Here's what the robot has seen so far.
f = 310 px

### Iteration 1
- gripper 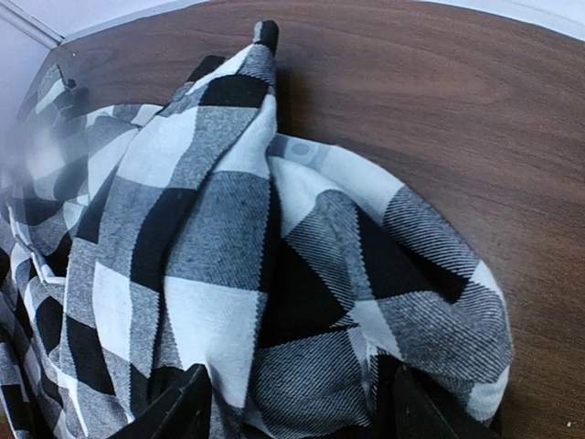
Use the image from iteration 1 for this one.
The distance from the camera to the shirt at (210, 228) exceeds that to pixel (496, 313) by 3 centimetres.

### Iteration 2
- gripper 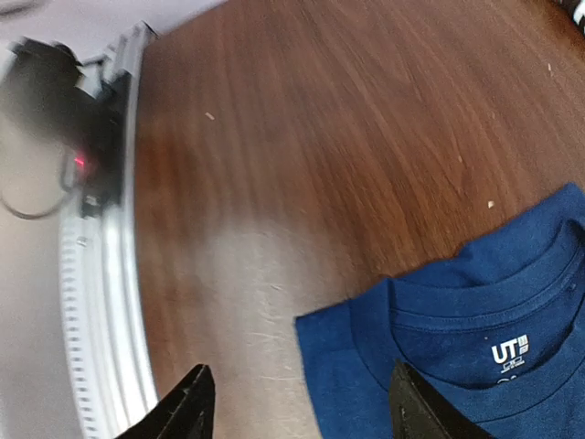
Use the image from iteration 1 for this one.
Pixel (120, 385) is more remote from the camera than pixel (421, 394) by 4 centimetres.
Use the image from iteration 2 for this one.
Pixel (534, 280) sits 14 centimetres from the camera.
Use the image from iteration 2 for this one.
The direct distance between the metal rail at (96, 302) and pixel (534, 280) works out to 34 centimetres.
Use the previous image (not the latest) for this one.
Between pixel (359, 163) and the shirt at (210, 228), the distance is 6 centimetres.
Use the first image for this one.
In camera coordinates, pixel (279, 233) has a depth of 11 centimetres.
